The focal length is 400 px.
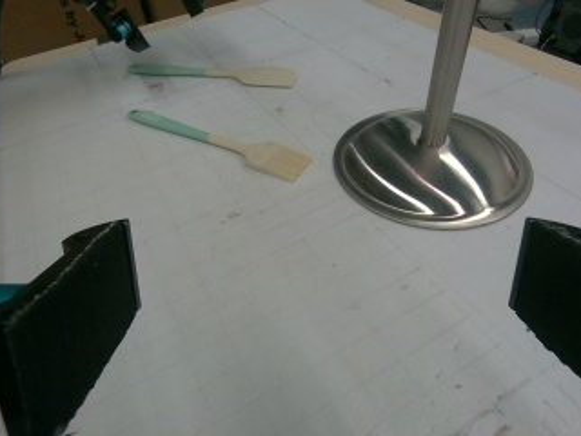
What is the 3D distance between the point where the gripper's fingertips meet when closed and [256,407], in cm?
12.0

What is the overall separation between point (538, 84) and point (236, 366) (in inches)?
14.93

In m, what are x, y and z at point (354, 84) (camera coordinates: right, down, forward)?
(0.066, -0.138, 0.408)

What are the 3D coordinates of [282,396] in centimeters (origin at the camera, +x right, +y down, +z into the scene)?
(-0.4, 8.9, 19.5)

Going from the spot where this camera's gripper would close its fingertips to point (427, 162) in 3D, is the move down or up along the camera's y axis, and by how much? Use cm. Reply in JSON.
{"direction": "up", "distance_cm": 4.8}

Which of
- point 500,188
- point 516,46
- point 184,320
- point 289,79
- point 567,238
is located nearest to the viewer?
point 567,238

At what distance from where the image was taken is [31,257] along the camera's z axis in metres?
0.272

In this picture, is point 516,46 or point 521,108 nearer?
point 521,108

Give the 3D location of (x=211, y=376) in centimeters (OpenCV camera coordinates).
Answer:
(-4.1, 8.3, 20.4)

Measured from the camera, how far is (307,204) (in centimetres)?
28.9

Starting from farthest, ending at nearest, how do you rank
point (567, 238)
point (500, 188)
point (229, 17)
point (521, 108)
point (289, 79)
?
point (229, 17) > point (289, 79) > point (521, 108) > point (500, 188) > point (567, 238)

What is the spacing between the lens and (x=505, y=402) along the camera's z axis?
18.7 cm

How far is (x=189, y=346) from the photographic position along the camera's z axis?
21.8 cm

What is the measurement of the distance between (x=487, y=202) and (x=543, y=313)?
0.206m

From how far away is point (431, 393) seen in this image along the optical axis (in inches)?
7.55

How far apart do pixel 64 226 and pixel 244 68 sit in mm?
268

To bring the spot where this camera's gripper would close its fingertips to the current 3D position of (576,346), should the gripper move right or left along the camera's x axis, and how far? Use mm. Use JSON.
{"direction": "right", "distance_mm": 49}

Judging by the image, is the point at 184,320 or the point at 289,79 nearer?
the point at 184,320

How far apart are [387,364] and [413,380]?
0.014 meters

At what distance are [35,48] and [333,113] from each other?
1766 millimetres

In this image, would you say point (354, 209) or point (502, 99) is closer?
point (354, 209)

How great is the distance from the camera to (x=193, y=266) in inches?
10.12

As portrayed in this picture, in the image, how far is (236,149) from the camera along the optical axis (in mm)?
337

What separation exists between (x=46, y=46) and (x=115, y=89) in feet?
5.099

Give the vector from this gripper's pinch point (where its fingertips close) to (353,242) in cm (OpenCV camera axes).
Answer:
(3.5, 1.0, 14.9)

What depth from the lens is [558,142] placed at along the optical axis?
12.57 inches

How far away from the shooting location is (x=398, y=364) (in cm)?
20.3
